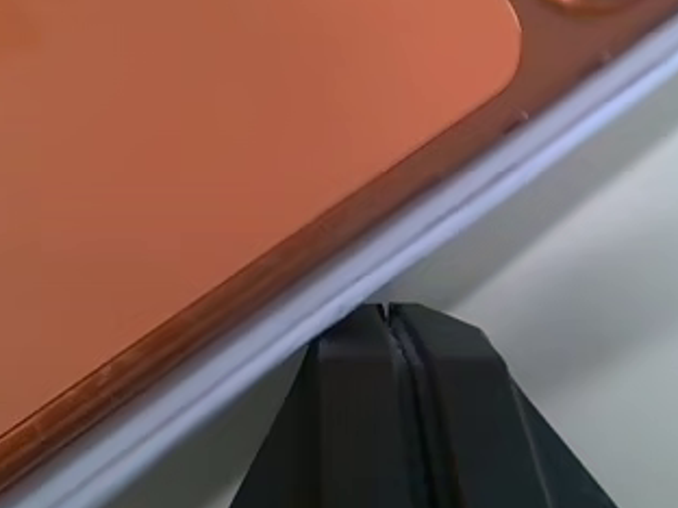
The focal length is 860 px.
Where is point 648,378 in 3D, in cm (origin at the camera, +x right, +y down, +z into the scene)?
(4.0, 1.6, 11.2)

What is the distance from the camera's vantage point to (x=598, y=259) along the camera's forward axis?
0.367ft

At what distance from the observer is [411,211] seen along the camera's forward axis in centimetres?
9.2

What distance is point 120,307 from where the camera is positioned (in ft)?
0.26

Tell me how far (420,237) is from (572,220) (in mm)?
26

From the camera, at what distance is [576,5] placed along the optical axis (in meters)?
0.10

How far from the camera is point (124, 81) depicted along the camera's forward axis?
0.08 meters

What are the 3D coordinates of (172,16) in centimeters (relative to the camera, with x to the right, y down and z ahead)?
(-1.7, -2.4, 8.6)

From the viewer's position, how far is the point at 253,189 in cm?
8.5

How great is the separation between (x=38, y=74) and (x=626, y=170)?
0.07 meters

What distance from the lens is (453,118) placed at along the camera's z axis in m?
0.09

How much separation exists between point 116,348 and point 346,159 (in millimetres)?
30

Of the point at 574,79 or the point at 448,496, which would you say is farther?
the point at 574,79

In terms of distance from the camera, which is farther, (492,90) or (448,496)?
(492,90)

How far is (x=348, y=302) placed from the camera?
0.282 feet

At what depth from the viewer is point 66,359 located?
0.253 feet

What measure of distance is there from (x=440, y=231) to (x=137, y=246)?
32 millimetres

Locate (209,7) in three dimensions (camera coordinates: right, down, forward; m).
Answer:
(-0.013, -0.025, 0.087)
